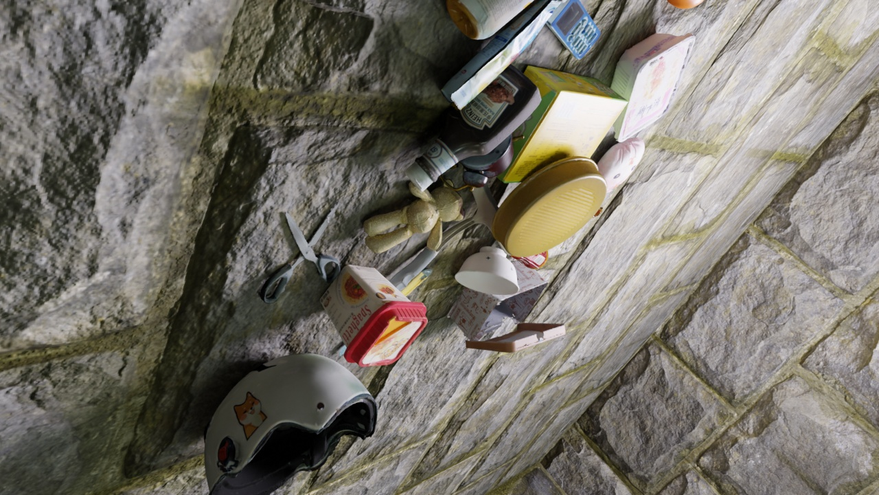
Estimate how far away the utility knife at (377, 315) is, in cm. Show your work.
Edge pixels: (371, 267), (371, 366)
True size across the view ≈ 17.0 cm
Apparent size = 366 − 267 = 99 px
Focal length ≈ 630 px
Distance from the camera = focal length × true size / apparent size = 630 × 17.0 / 99 = 108.2 cm
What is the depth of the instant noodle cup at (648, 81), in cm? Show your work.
Edge pixels: (664, 33), (620, 142)
True size across the view ≈ 19.6 cm
Apparent size = √((664 − 620)² + (142 − 33)²) = 118 px
Distance from the camera = focal length × true size / apparent size = 630 × 19.6 / 118 = 104.6 cm
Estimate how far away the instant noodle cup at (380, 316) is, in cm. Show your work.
Edge pixels: (326, 290), (407, 349)
True size across the view ≈ 14.7 cm
Apparent size = √((407 − 326)² + (349 − 290)²) = 100 px
Distance from the camera = focal length × true size / apparent size = 630 × 14.7 / 100 = 92.6 cm
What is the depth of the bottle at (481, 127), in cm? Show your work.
Edge pixels: (407, 177), (533, 83)
True size across the view ≈ 20.2 cm
Apparent size = √((533 − 407)² + (177 − 83)²) = 157 px
Distance from the camera = focal length × true size / apparent size = 630 × 20.2 / 157 = 81.1 cm
